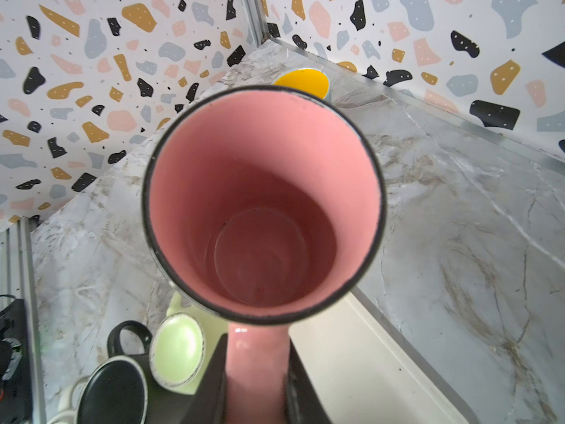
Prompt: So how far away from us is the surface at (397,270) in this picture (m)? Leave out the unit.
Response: 0.308

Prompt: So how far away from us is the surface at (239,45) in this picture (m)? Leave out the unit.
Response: 0.617

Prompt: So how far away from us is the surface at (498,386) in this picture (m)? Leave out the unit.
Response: 0.250

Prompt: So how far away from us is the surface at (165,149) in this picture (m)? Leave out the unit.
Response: 0.085

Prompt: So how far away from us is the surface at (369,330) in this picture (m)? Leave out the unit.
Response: 0.282

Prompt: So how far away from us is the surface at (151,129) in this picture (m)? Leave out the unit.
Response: 0.585

